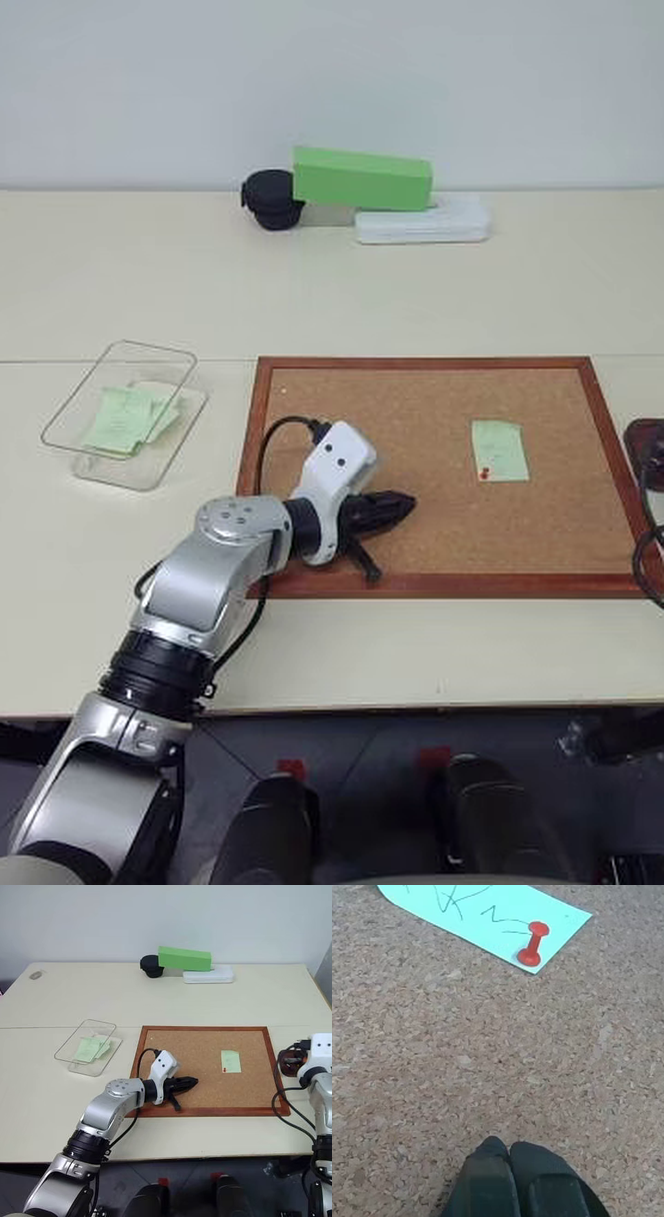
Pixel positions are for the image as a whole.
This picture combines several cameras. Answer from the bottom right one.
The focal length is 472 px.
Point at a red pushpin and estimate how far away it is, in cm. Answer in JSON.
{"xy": [532, 945], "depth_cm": 15.2}
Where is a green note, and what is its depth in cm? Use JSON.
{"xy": [473, 898], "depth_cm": 17.4}
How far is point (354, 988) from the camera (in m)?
0.13
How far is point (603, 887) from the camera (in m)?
0.20
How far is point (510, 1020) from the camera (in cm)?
13.7
